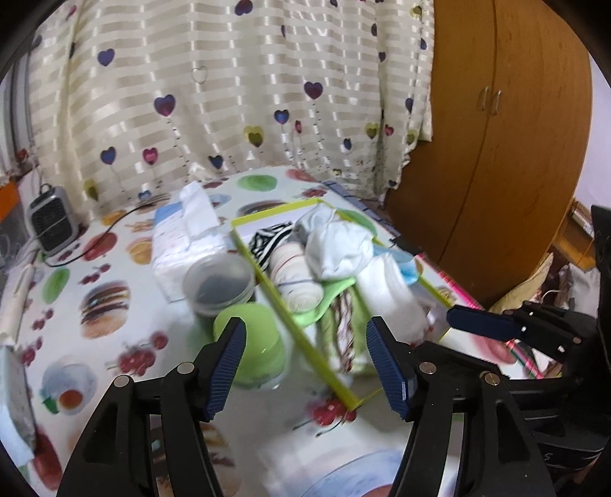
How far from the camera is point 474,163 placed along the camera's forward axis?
2.156ft

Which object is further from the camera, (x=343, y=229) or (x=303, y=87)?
(x=303, y=87)

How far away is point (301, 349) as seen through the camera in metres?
0.214

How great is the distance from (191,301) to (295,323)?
0.306 ft

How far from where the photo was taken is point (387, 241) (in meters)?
0.357

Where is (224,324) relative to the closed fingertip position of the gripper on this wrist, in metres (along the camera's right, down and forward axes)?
(-0.060, 0.014, 0.035)

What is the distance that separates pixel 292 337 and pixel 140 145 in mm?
596

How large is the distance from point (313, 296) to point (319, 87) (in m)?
0.715

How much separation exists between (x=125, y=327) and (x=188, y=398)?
235mm

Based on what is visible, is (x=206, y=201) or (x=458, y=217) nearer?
(x=206, y=201)

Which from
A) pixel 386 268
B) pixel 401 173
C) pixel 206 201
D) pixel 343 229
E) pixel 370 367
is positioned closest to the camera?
pixel 370 367

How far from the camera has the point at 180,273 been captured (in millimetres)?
221

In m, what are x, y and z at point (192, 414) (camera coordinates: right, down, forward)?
(-0.033, 0.045, 0.052)

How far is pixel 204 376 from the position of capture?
0.070 metres

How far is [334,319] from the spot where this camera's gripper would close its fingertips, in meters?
0.082

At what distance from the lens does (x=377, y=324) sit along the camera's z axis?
0.350 feet

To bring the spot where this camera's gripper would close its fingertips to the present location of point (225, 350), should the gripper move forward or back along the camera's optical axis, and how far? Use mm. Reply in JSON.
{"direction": "back", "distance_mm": 44}

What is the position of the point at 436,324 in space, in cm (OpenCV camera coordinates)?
(13.0, 6.4, 20.0)

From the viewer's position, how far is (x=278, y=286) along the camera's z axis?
0.218m

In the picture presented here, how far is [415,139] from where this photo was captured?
79.9cm

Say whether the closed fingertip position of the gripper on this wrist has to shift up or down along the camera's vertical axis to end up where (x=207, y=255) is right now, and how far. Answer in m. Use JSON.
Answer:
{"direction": "up", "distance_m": 0.039}

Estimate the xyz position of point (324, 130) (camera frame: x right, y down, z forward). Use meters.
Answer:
(0.070, -0.452, 0.732)

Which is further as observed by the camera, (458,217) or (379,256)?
(458,217)

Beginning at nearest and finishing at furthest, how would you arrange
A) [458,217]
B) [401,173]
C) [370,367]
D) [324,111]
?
[370,367] → [324,111] → [458,217] → [401,173]

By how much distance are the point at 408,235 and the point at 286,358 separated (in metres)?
1.041

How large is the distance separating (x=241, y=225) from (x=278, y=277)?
0.144 metres

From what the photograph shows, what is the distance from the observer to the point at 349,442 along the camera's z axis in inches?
5.83
